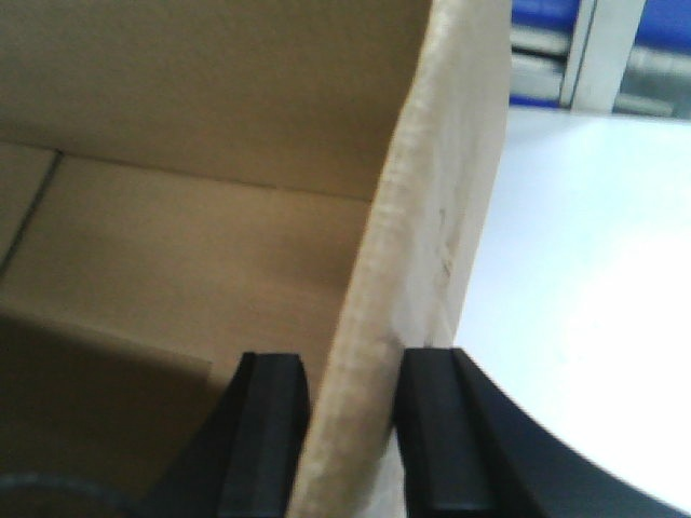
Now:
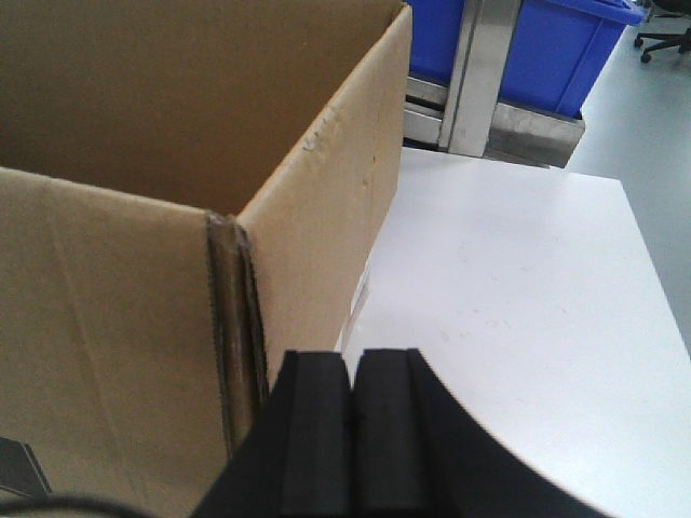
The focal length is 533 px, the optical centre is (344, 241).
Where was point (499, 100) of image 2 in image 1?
[635, 45]
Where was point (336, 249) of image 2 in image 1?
hidden
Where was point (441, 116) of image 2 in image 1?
[562, 68]
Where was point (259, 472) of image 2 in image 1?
on the gripper
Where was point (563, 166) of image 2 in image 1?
out of view
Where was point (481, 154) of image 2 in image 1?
[609, 110]
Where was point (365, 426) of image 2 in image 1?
on the gripper
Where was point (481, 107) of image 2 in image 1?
[611, 60]
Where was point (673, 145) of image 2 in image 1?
out of view
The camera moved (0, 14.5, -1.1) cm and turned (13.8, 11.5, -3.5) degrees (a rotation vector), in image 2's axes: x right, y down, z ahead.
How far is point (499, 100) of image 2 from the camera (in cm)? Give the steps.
Same point in image 1: (635, 45)
Lens distortion: small
Without the rotation = (635, 45) rotated by (-13.8, -11.5, 3.5) degrees = (504, 204)
Disparity in y = 204 - 100 = 104 px
Pixels from centre = 204 - 241 = -37 px
Depth = (focal length * move down - pixels from centre * move ahead) / disparity = (533 * 14.5 - (-37) * (-1.1)) / 104 = (7728.5 - 40.7) / 104 = 7687.8 / 104 = 73.9 cm
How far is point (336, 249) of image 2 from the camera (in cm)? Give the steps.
Same point in image 1: hidden, so can't triangulate
Estimated depth ~ 26.4 cm
